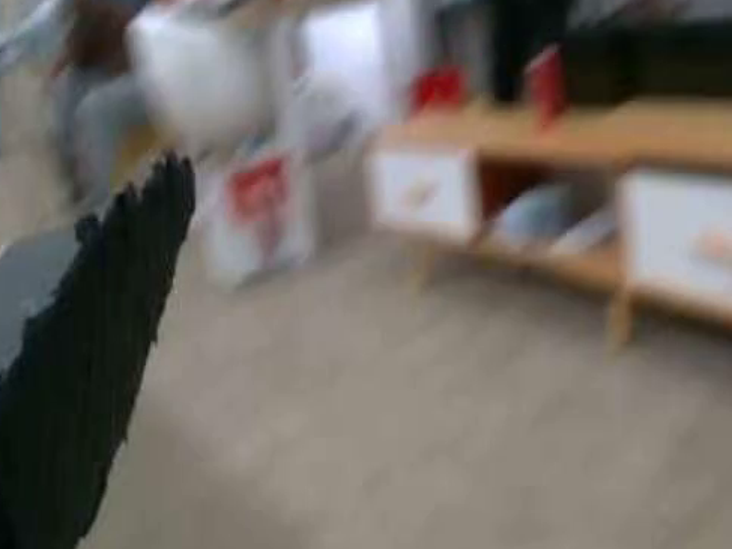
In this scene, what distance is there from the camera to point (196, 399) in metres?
1.97

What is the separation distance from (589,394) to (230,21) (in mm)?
1683

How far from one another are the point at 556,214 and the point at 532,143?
17.3cm

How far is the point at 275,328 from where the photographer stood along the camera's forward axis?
2.25 meters

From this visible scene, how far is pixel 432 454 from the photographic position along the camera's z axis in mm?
1491

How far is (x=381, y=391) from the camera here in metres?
1.77

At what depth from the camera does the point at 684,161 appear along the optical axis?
1.34 m

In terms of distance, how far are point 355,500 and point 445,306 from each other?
734 millimetres

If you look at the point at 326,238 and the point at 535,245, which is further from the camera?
the point at 326,238

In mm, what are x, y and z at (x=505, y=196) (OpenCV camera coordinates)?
(376, -156, 1914)

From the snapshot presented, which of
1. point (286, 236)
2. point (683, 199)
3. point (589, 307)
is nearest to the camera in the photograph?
point (683, 199)

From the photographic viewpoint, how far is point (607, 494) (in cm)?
126.2

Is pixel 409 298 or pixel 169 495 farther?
pixel 409 298

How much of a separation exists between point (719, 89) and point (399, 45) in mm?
2447

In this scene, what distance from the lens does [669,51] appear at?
1611 mm

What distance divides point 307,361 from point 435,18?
237.5 centimetres

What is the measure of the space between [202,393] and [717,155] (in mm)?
1342

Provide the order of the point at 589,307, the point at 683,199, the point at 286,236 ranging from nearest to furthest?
the point at 683,199
the point at 589,307
the point at 286,236

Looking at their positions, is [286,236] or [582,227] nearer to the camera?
[582,227]

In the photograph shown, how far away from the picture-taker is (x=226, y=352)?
7.181 ft

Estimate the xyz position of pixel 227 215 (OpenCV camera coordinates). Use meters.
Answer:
(-0.459, -0.154, 2.545)

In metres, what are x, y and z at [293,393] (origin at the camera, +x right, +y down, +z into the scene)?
(-0.170, 0.217, 1.866)

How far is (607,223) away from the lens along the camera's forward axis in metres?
1.71
